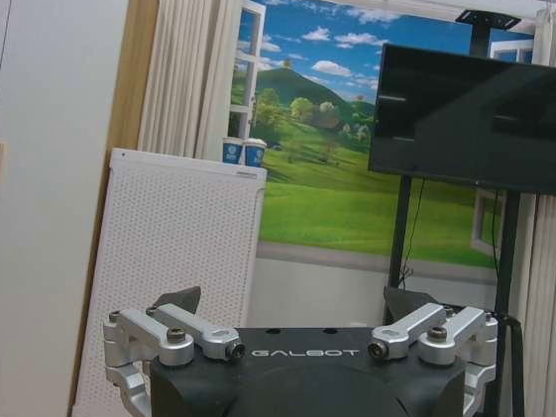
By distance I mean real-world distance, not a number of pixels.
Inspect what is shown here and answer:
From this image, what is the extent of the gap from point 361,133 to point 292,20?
0.649 metres

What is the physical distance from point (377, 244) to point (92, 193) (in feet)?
4.212

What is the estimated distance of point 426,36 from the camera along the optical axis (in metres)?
1.945

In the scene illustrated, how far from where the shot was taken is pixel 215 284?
1.376m

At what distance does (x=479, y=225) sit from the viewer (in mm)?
1949

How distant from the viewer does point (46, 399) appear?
1.327m

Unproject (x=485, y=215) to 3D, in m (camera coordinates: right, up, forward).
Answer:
(1.035, -0.035, 1.952)

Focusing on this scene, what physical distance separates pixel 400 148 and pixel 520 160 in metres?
0.530

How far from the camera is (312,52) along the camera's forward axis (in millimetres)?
1909

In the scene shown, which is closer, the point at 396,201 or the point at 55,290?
the point at 55,290

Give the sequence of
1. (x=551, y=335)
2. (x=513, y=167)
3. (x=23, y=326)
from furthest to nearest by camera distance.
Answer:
(x=551, y=335) → (x=513, y=167) → (x=23, y=326)

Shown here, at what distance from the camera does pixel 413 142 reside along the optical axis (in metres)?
1.680

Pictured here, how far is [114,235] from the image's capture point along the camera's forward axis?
4.456 feet

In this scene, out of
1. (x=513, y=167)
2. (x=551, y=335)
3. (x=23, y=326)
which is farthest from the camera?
(x=551, y=335)

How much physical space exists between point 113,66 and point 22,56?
31.2 cm

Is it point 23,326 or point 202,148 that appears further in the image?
point 202,148

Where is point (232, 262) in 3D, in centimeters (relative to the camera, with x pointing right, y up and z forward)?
(-16.0, -19.3, 138.1)

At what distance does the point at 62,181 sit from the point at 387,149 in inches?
49.97

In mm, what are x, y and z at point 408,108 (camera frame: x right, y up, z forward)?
(564, 430, 1679)

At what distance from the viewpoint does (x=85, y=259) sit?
1.342 meters

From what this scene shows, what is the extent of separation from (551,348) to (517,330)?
0.305 metres

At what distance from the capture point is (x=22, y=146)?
52.32 inches
